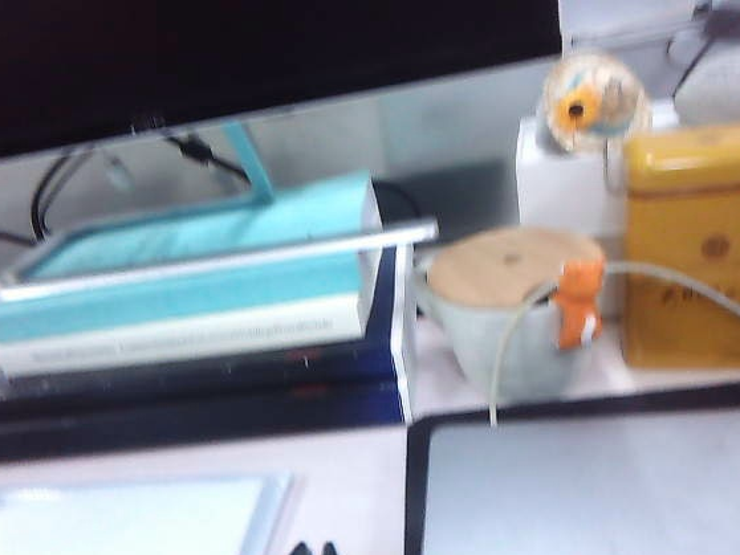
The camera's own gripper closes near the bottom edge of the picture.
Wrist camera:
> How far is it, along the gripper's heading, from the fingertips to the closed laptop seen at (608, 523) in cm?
10.8
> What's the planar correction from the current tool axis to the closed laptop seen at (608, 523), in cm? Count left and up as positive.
-10.2, -12.1
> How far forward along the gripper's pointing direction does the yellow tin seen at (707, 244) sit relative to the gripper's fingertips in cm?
24.2
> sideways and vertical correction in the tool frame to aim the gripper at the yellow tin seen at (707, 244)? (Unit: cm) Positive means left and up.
-18.3, -5.7
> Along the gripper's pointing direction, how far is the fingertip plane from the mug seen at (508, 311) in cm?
21.6
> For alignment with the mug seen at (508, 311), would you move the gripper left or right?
right
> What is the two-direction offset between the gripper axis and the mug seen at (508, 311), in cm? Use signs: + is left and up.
-7.5, -8.5
